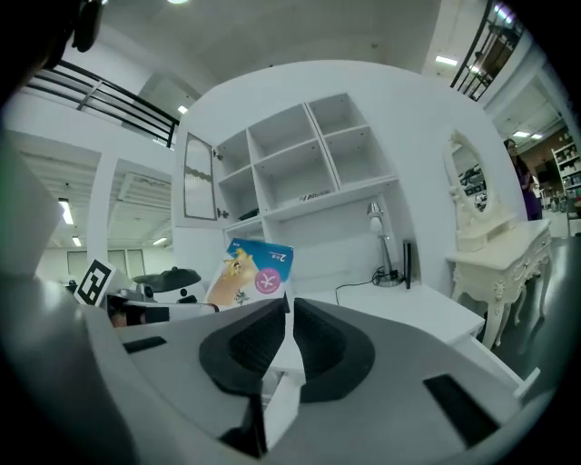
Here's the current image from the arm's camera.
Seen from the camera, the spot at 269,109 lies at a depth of 92.5 centimeters.
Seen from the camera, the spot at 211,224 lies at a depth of 70.0 centimeters.
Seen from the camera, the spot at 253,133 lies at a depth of 81.2 centimeters.
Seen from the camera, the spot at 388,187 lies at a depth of 60.2 centimeters.
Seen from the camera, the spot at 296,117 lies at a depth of 74.9 centimeters.
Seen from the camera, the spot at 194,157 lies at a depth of 65.1 centimeters.
